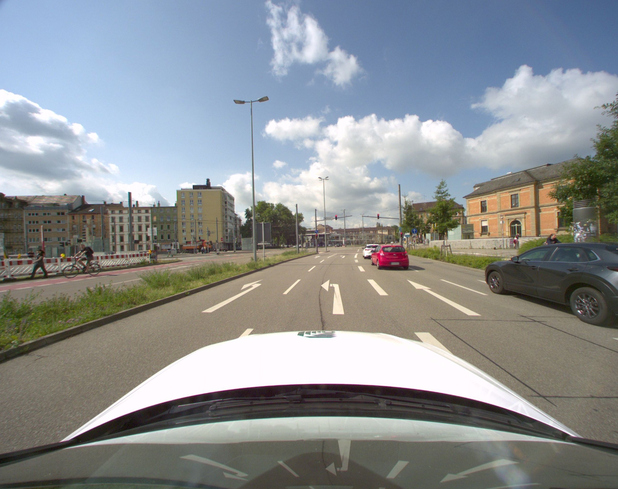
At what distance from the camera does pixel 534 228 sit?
40.0 meters

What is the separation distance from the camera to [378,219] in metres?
37.9

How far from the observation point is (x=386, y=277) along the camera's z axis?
10.4m

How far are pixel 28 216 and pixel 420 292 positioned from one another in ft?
411

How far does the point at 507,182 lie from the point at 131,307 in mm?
58706

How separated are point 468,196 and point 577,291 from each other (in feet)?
187

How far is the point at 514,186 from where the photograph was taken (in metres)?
42.7

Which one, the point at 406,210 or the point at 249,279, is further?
the point at 406,210

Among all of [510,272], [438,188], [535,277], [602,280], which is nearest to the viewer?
[602,280]

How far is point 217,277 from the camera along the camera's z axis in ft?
31.7

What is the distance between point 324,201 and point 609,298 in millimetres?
43192

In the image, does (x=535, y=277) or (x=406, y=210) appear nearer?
(x=535, y=277)

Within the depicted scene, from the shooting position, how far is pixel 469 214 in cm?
5205

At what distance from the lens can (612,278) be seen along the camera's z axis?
3909 millimetres

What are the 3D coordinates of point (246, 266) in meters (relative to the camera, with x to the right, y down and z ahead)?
(-4.03, 1.38, 13.89)

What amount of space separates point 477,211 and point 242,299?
191 feet

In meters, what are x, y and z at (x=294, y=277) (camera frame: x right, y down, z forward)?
(-0.89, 1.56, 10.80)

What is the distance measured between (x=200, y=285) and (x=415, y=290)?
717 centimetres

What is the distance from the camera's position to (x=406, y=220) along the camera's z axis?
28282 millimetres

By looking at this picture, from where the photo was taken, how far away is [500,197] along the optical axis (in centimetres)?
4510

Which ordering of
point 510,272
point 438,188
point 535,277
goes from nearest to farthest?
point 535,277 < point 510,272 < point 438,188

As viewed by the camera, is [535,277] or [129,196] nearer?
[535,277]

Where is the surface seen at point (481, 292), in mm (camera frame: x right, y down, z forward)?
(5026, 1467, 6913)
